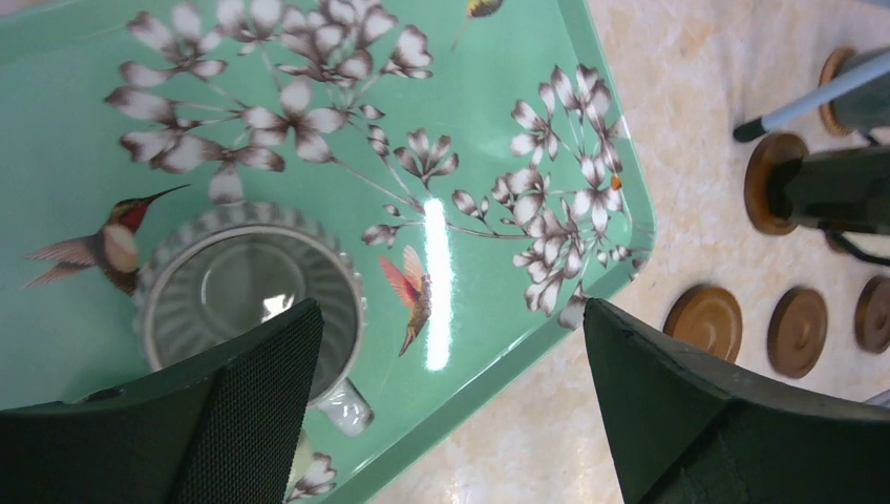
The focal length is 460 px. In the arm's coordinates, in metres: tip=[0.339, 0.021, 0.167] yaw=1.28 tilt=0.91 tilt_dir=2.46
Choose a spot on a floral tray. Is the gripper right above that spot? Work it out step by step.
Floral tray: pixel (409, 118)
Spot straight below the gripper: (347, 271)
Offset right in the picture ≈ 0.038 m
Offset up in the picture ≈ 0.096 m
Picture right, in the arm's axes = (cos(yaw), sin(yaw)) = (cos(1.28), sin(1.28)) = (0.287, 0.958)
Picture up, in the arm's axes = (-sin(yaw), cos(yaw)) = (-0.958, 0.287)
Move = offset right * picture right + offset up * picture up = 0.038 * (0.287, 0.958) + 0.096 * (-0.958, 0.287) = (-0.081, 0.064) m
New position = tip + move = (0.339, 0.021) + (-0.081, 0.064) = (0.258, 0.085) m
Length of the move = sqrt((-0.081)^2 + 0.064^2) = 0.103 m
Lined up (within 0.02 m)? 0.103 >= 0.02, so no
